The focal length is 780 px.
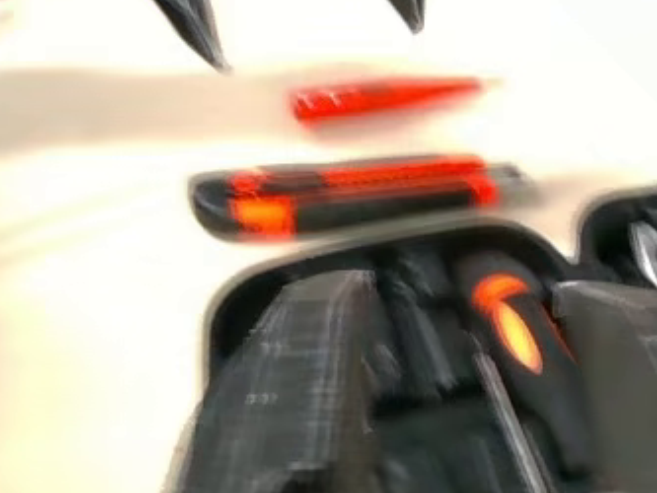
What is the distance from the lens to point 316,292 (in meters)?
0.09

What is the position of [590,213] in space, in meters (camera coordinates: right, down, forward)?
(0.096, -0.012, 0.280)

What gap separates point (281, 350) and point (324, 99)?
0.975 feet

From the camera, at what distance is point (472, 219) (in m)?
0.32

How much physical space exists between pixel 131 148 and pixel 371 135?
0.11m

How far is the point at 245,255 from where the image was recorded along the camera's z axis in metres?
0.31

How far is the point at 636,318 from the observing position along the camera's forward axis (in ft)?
0.27

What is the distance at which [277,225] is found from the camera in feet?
1.03

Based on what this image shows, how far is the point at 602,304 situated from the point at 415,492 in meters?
0.14

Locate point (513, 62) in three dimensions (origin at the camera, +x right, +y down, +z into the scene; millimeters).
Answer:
(95, -94, 397)

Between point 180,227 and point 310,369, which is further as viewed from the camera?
point 180,227

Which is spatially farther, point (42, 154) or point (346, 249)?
point (42, 154)

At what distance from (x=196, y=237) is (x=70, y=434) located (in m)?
0.09

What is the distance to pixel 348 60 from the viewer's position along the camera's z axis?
0.40 meters

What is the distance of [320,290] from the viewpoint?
0.306ft

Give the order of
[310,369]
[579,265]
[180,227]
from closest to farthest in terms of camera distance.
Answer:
[310,369]
[579,265]
[180,227]

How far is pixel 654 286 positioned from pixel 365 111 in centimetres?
16.3

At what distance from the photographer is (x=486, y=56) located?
0.40 metres

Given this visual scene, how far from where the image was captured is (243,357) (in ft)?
0.26

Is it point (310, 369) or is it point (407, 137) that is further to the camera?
point (407, 137)

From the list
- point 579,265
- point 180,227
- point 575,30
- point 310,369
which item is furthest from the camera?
point 575,30

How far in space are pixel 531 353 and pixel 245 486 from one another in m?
0.18

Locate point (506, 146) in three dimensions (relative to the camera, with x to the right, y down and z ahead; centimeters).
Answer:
(8.0, -4.5, 35.0)
